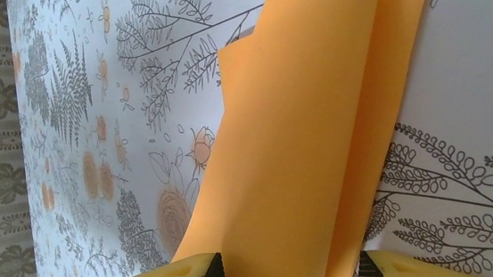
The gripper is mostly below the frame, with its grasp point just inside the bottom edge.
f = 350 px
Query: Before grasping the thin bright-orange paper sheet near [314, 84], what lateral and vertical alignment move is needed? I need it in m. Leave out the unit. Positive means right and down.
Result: (0.005, -0.047)
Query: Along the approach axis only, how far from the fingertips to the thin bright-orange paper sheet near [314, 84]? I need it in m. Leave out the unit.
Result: 0.013
